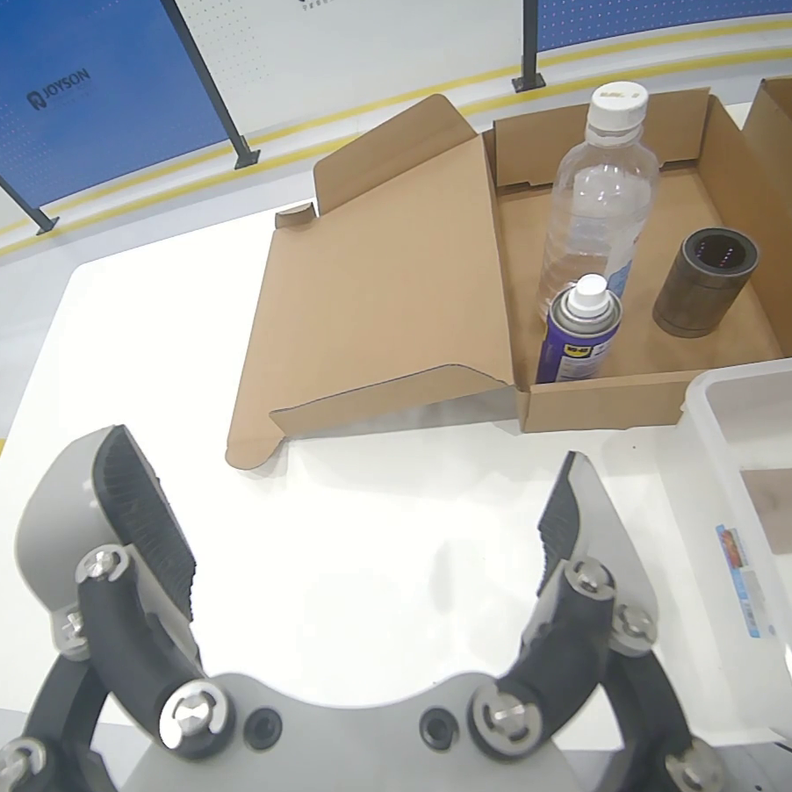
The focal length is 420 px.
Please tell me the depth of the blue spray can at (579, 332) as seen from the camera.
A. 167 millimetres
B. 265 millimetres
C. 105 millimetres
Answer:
B. 265 millimetres
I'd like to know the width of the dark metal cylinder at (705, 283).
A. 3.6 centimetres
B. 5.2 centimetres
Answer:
B. 5.2 centimetres
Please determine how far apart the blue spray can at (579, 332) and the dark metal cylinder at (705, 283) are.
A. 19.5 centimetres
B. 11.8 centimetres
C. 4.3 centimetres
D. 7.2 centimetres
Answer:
B. 11.8 centimetres
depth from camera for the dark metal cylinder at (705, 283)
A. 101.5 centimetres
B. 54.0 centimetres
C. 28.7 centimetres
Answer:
C. 28.7 centimetres
